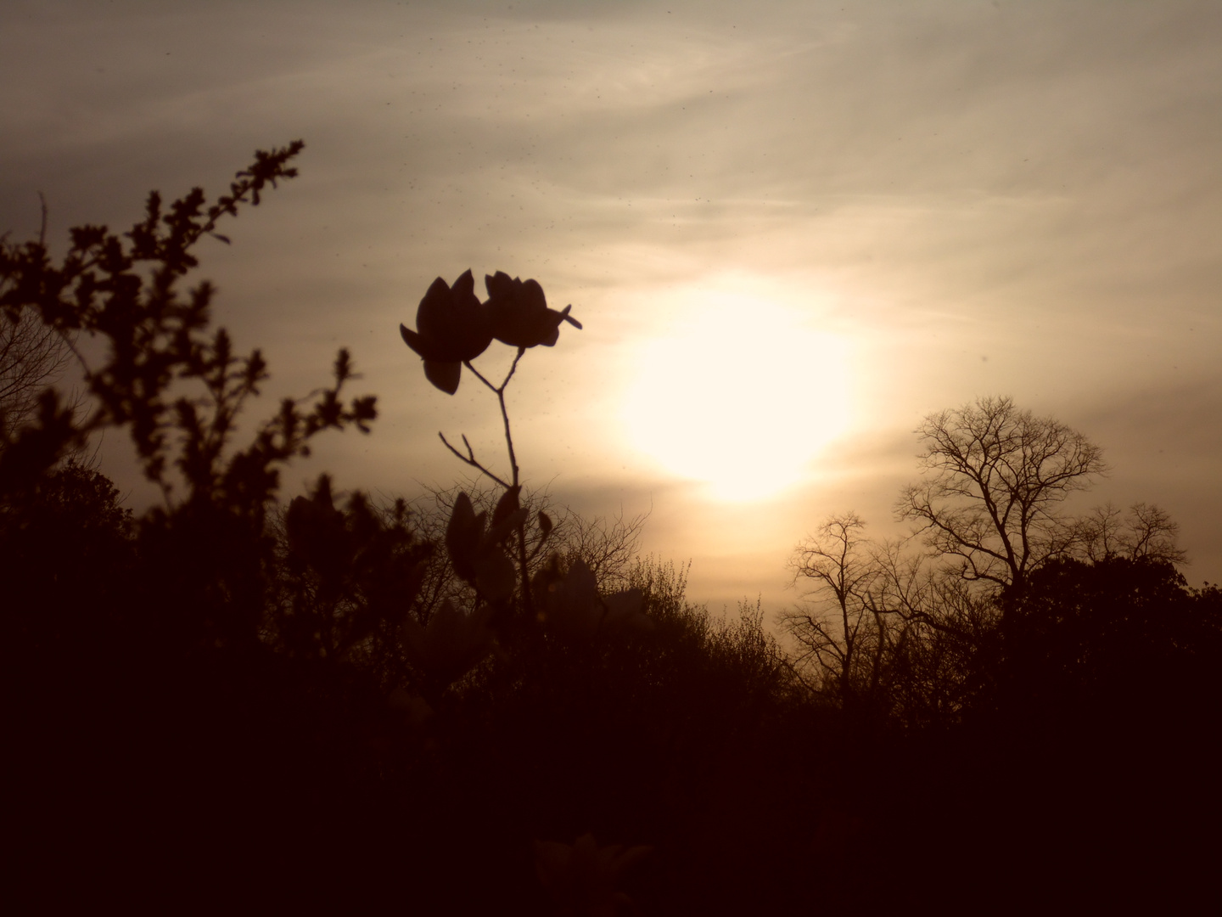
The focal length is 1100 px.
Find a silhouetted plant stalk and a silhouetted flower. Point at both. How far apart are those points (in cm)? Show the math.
Silhouetted plant stalk: pixel (467, 341), depth: about 89.4 cm
Silhouetted flower: pixel (449, 330), depth: about 88.8 cm
Gap across the image: about 1.6 cm
Depth gap = 89.4 - 88.8 = 0.6 cm
Total distance = sqrt(gap across the image^2 + depth gap^2) = sqrt(1.6^2 + 0.6^2) = 1.7 cm
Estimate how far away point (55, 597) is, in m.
0.800
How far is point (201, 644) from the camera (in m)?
0.780
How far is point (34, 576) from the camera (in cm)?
80.2
